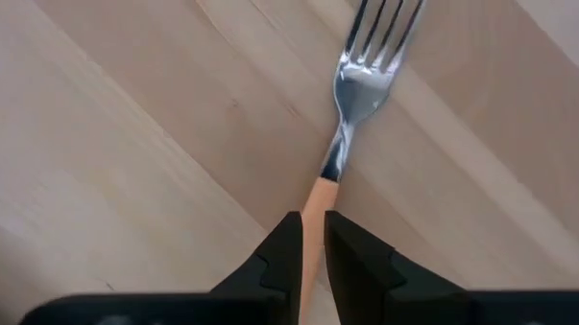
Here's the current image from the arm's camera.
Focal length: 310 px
[INFO] hand lateral shift for the fork handle: right 0.5 centimetres
[INFO] forward reach from the gripper tips to the fork handle: 2.1 centimetres
